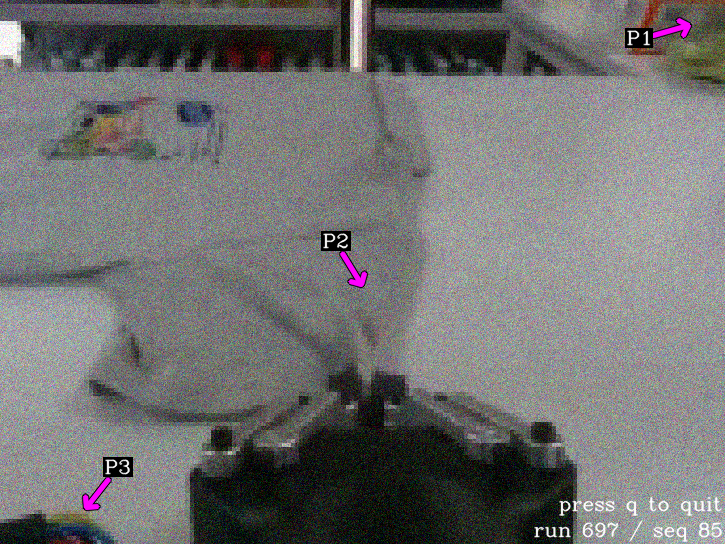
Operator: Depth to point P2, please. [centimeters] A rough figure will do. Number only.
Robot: 28
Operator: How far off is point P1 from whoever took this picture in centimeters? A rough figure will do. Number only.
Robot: 73
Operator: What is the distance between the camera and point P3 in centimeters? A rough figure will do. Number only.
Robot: 17
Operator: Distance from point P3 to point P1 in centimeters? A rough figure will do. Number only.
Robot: 93
